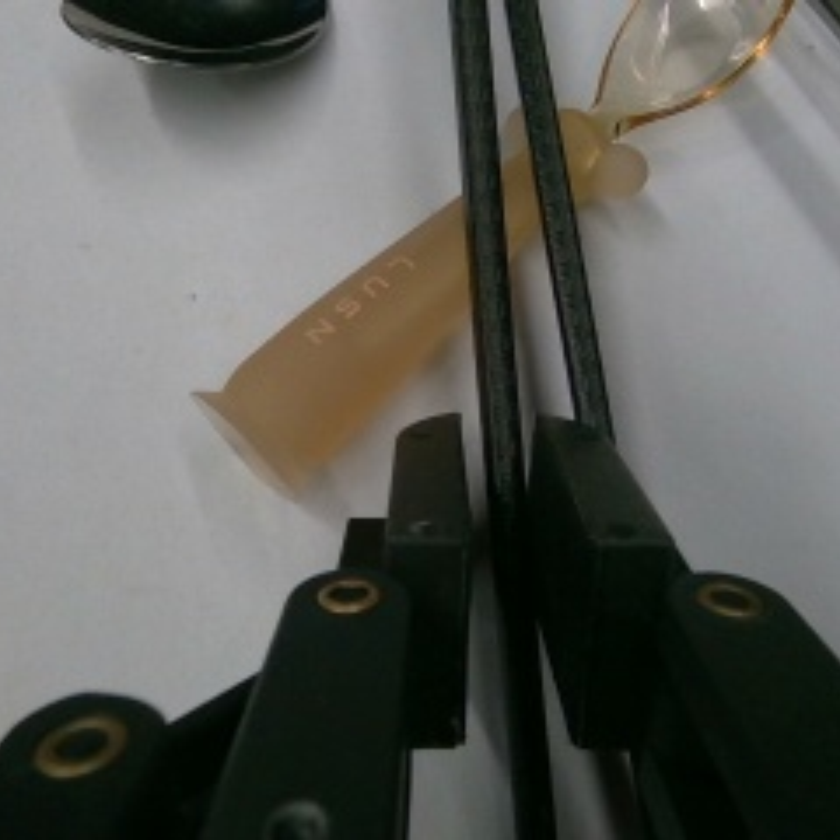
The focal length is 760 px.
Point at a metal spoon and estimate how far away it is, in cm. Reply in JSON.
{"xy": [201, 33], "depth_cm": 13.3}
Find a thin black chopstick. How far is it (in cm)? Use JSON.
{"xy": [519, 708], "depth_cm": 8.7}
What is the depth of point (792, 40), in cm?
14.4
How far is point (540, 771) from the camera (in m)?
0.085
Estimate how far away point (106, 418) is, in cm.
11.9
